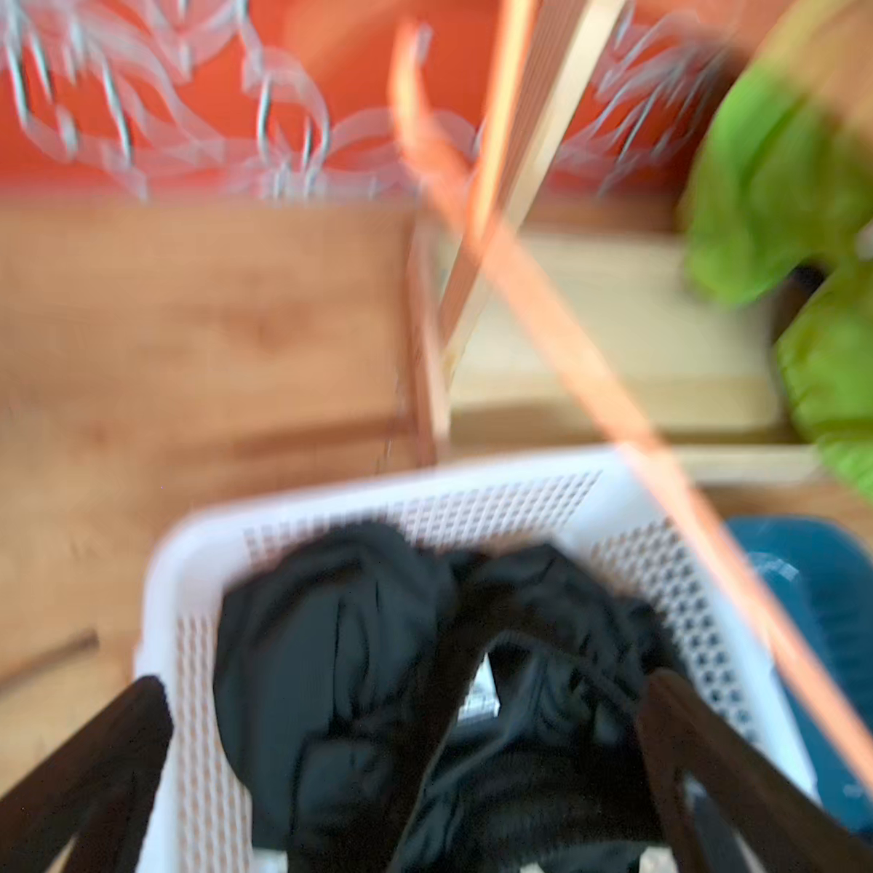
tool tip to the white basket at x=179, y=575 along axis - 14.5 cm
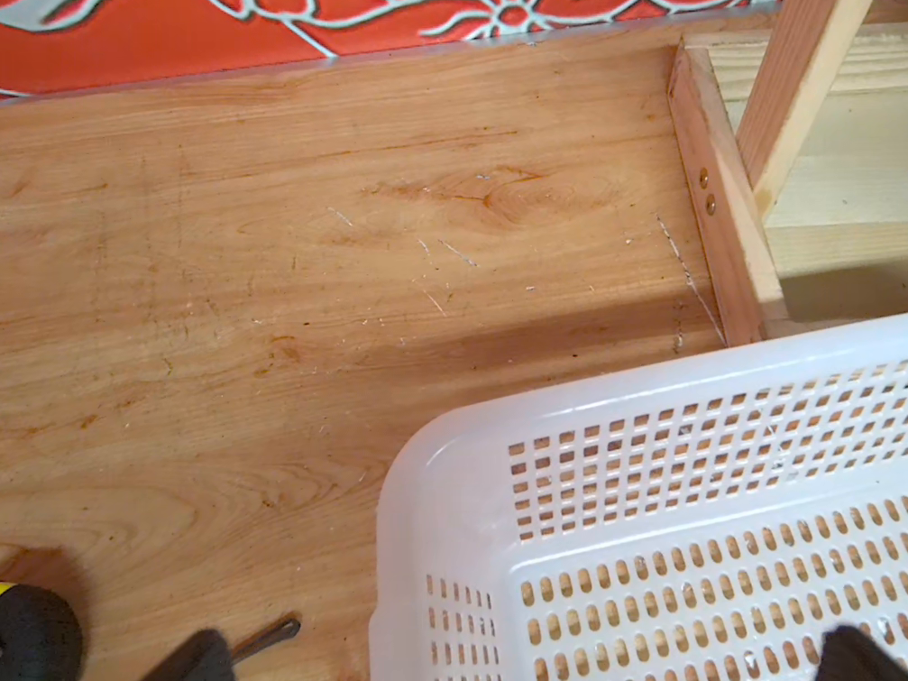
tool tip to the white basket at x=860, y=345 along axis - 14.7 cm
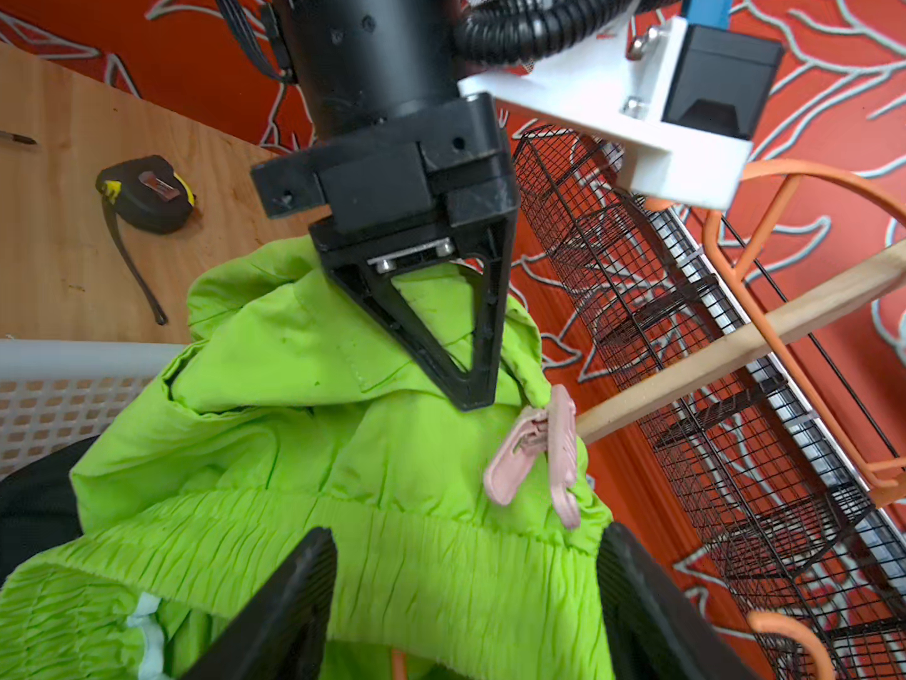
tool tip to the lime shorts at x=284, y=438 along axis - 9.4 cm
